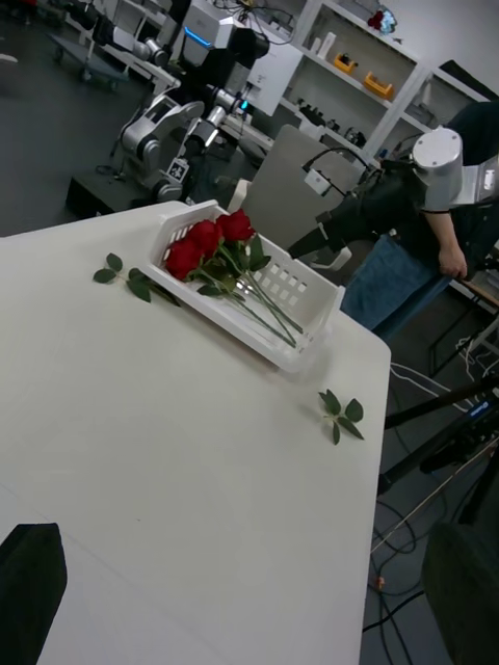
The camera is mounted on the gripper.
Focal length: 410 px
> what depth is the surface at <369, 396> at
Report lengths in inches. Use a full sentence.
The estimated depth of the surface at <369, 396> from the camera is 33.6in.
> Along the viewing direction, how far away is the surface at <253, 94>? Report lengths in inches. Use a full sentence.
Judging by eye, the surface at <253, 94> is 107.6in from the camera.
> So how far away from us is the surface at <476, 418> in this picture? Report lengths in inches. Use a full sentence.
The range from the camera to the surface at <476, 418> is 45.7in.
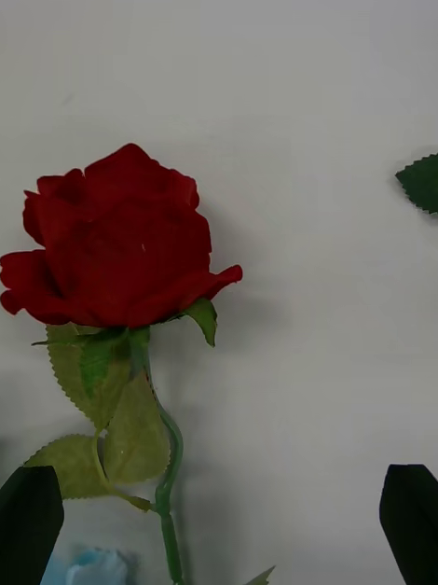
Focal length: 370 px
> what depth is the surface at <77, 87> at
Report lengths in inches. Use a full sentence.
The estimated depth of the surface at <77, 87> from the camera is 7.2in.
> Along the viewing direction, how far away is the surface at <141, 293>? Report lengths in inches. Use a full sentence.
Judging by eye, the surface at <141, 293> is 4.9in from the camera.
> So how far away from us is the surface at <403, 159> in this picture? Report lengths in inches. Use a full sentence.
The range from the camera to the surface at <403, 159> is 6.6in.
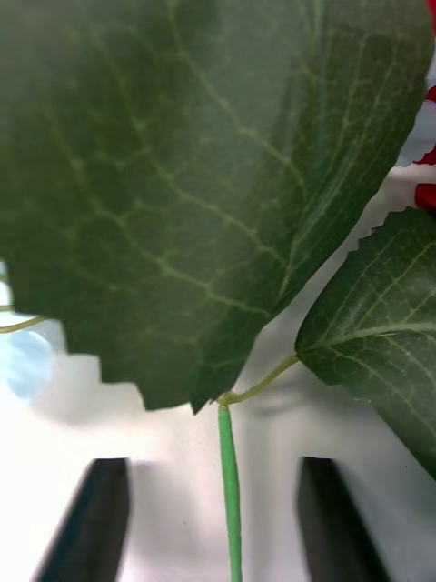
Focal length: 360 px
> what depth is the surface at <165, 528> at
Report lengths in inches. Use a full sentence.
The estimated depth of the surface at <165, 528> from the camera is 4.3in.
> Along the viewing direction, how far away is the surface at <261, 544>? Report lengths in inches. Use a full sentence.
Judging by eye, the surface at <261, 544> is 4.2in from the camera.
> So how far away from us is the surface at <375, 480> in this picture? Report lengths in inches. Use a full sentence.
The range from the camera to the surface at <375, 480> is 4.2in.
